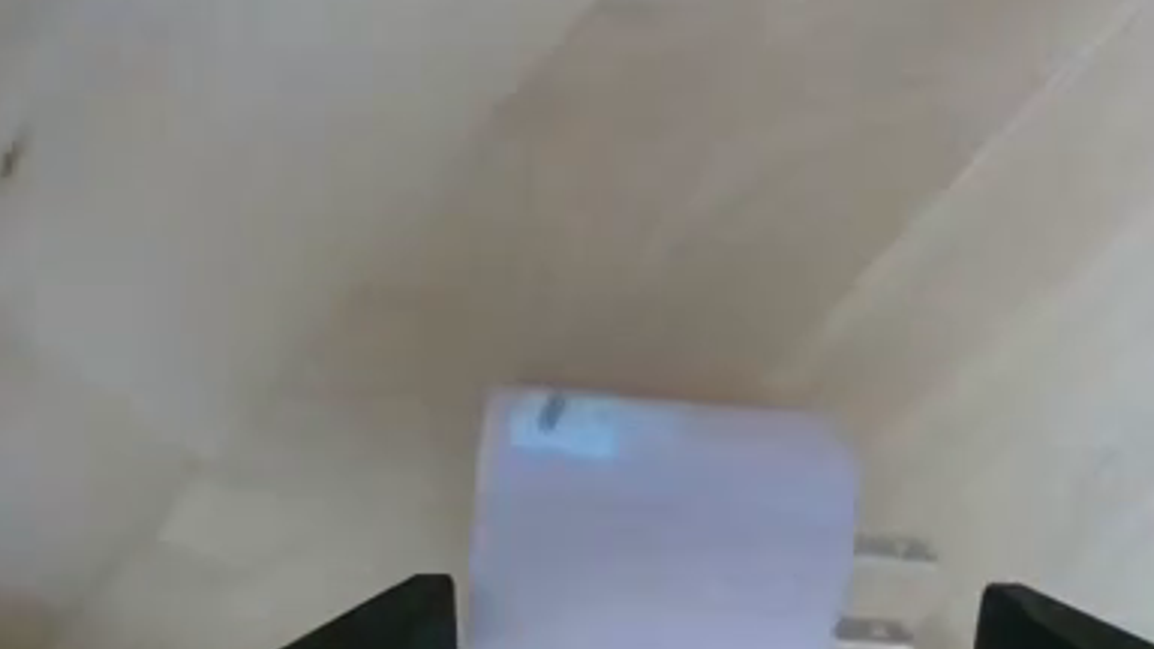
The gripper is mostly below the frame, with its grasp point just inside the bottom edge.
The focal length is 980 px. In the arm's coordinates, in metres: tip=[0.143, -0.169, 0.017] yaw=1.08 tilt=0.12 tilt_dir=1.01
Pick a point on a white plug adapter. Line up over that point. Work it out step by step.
White plug adapter: pixel (659, 575)
Where the gripper would land: (691, 570)
Error right in the picture ≈ -0.004 m
Error up in the picture ≈ -0.001 m
Picture right, in the arm's axes = (cos(yaw), sin(yaw)) = (cos(1.08), sin(1.08)) = (0.471, 0.882)
Picture up, in the arm's axes = (-sin(yaw), cos(yaw)) = (-0.882, 0.471)
Move = error right × picture right + error up × picture up = -0.004 × (0.471, 0.882) + (-0.001) × (-0.882, 0.471) = (-0.001, -0.004) m
Goal = tip + move = (0.143, -0.169) + (-0.001, -0.004) = (0.142, -0.173) m
Distance to move = √((-0.001)² + (-0.004)²) = 0.004 m
Lined up before the move (within 0.02 m)? 0.004 < 0.02, so yes
